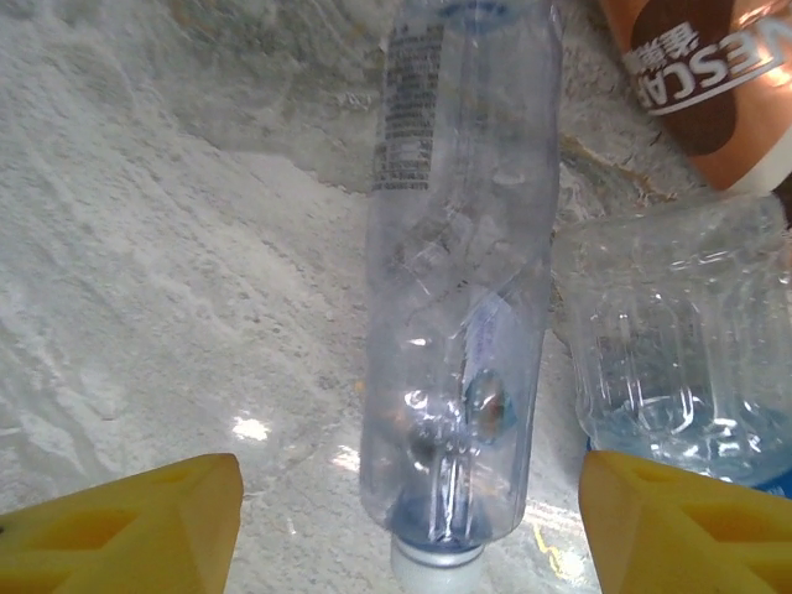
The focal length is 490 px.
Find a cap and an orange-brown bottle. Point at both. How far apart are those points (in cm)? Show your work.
Cap: pixel (425, 572), depth: about 15.2 cm
Orange-brown bottle: pixel (708, 62), depth: about 12.4 cm
Offset across the image: about 16.4 cm
Depth offset = 15.2 - 12.4 = 2.8 cm
Distance = sqrt(offset across the image^2 + depth offset^2) = sqrt(16.4^2 + 2.8^2) = 16.6 cm
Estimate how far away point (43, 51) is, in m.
0.17
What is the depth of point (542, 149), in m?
0.13
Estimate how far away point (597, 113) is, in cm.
17.0
